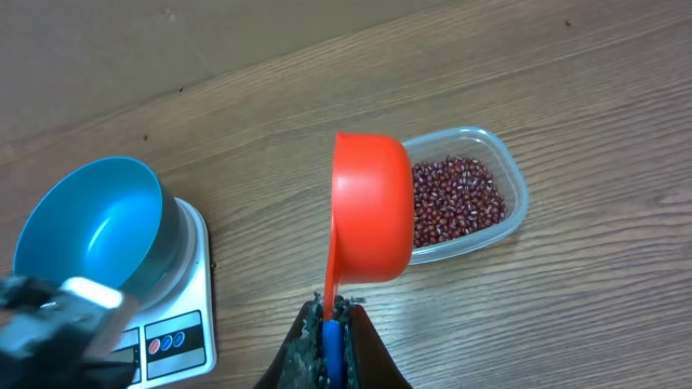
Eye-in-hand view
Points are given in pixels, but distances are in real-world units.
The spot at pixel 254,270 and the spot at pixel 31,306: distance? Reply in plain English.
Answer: The spot at pixel 254,270 and the spot at pixel 31,306 are 21.6 centimetres apart.
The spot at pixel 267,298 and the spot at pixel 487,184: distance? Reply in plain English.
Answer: The spot at pixel 267,298 and the spot at pixel 487,184 are 26.2 centimetres apart.
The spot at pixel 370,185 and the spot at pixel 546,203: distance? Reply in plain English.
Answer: The spot at pixel 370,185 and the spot at pixel 546,203 are 34.6 centimetres apart.
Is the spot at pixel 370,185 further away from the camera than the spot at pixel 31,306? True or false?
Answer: false
